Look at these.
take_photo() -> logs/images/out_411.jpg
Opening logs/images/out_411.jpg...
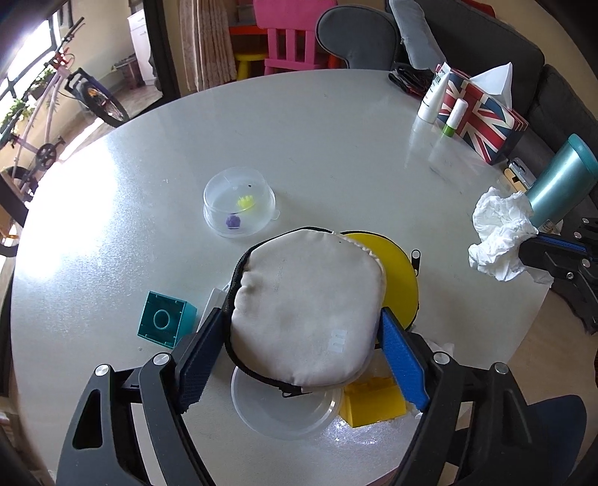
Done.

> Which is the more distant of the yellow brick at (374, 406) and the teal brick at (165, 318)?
The teal brick
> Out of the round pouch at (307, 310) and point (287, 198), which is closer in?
The round pouch at (307, 310)
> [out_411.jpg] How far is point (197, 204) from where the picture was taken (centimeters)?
18.7 cm
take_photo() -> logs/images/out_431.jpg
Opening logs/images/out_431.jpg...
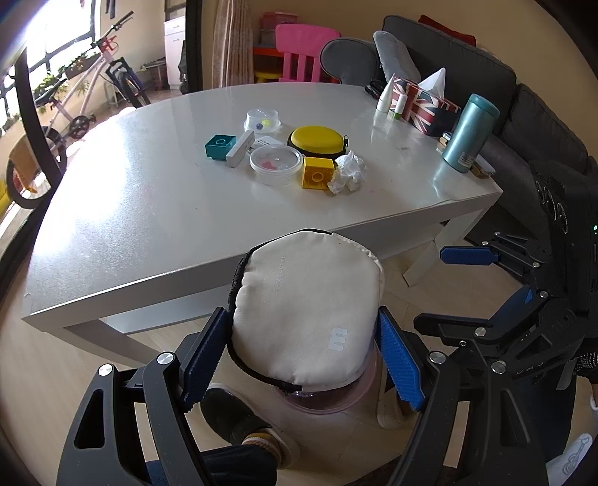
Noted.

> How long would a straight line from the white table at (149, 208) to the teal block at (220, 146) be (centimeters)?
11.6 cm
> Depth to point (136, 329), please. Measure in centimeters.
34.6 cm
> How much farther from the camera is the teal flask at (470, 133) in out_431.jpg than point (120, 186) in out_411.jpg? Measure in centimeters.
9.2 cm
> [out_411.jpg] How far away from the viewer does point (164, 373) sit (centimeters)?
6.2 cm
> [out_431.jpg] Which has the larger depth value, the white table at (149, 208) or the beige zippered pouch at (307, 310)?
The white table
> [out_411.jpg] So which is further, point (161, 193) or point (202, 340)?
Point (161, 193)
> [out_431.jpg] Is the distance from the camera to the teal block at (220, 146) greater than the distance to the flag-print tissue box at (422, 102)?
Nope
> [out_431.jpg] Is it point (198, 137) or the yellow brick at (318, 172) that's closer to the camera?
The yellow brick at (318, 172)
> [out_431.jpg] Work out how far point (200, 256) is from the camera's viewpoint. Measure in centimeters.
19.2 cm
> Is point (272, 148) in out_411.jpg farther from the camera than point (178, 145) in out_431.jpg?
Nope
